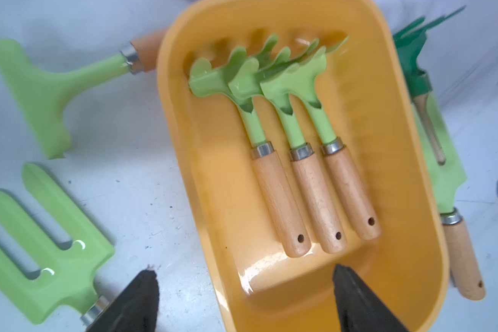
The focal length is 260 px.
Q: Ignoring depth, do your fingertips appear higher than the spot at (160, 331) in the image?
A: yes
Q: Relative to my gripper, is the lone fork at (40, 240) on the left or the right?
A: left
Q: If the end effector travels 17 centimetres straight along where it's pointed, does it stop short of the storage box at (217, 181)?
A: no
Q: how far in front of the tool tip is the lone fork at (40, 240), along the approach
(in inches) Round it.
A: approximately 3 inches
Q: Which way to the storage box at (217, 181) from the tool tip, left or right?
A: left
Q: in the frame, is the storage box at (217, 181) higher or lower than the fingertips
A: higher
